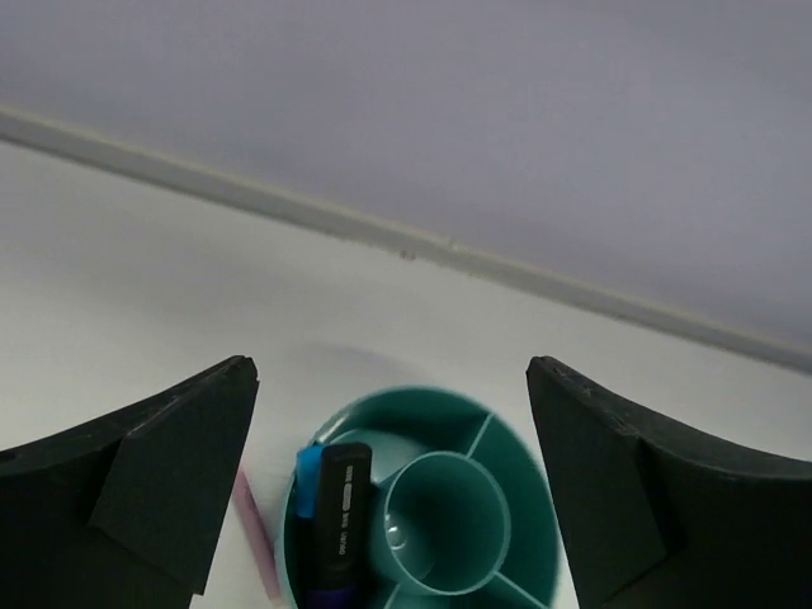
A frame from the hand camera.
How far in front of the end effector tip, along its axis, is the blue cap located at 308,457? Roughly 1.4 cm ahead of the tips.
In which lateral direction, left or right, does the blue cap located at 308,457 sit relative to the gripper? Left!
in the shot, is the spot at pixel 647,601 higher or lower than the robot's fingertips The spot at pixel 647,601 is lower in the shot.
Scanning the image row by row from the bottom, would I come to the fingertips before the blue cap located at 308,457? No.
